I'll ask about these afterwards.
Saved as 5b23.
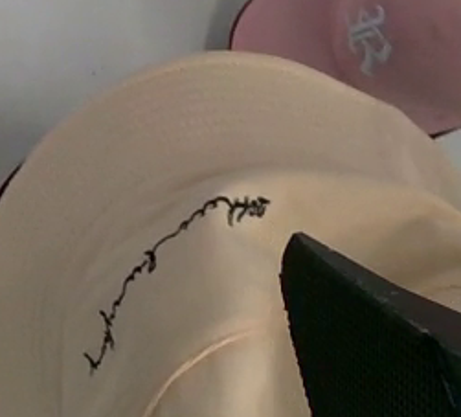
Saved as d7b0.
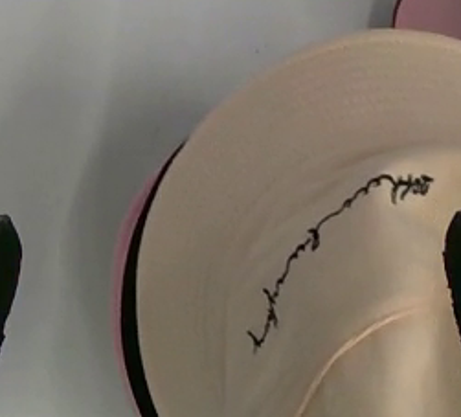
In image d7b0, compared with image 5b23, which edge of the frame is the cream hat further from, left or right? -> left
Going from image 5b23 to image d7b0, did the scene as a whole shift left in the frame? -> no
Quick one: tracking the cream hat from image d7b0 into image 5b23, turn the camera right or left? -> left
